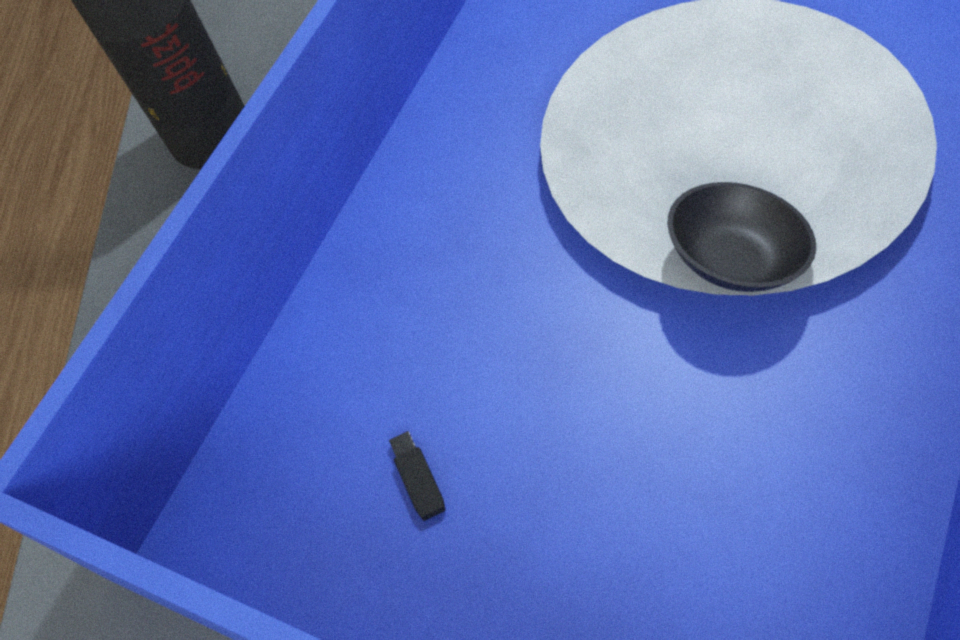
Prompt: How far is the bowl at <741, 236> from me, looking through this camera? Roughly is fine.
Response: Maybe 53 cm.

Prompt: Which sits further from the lens, the plug at <417, 477> or the plate at <738, 122>?
Response: I think the plate.

Prompt: How far from the camera would you say the point at <948, 215> is? Roughly is fine.
Response: I'd estimate 53 cm.

Prompt: For this image, determine the depth of the point at <947, 639>. Roughly is fine.
Response: 39 cm, roughly.

Prompt: Pick the nearer of the point at <524, 186> and the point at <630, 469>.
Response: The point at <630, 469> is closest.

Prompt: At what distance from the camera does the point at <758, 293> appear? Roughly is fine.
Response: It's 51 cm away.

